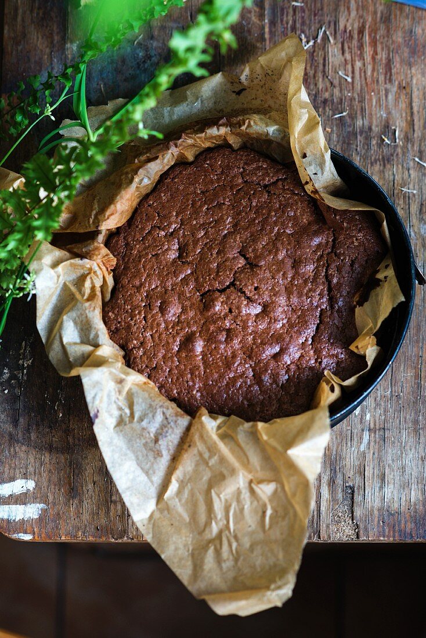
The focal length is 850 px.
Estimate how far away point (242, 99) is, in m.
0.70
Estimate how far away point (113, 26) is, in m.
0.65
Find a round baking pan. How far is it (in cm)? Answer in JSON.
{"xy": [403, 274], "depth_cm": 66.0}
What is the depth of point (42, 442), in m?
0.71
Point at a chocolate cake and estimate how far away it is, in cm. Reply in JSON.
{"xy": [238, 286], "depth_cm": 65.9}
